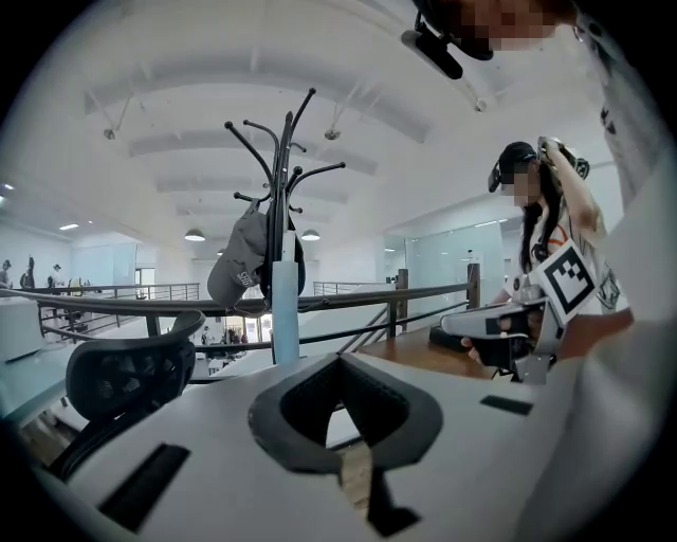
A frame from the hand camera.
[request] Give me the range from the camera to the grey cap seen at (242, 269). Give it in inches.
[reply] 13.6
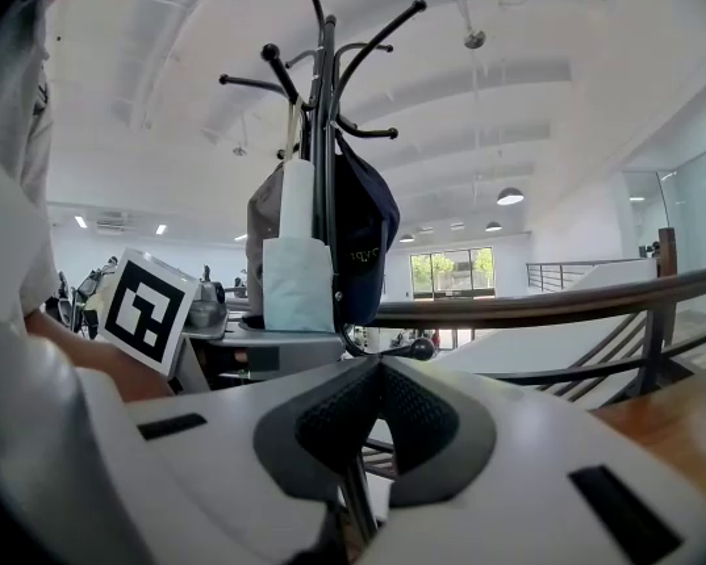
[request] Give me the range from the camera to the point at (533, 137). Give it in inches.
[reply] 82.6
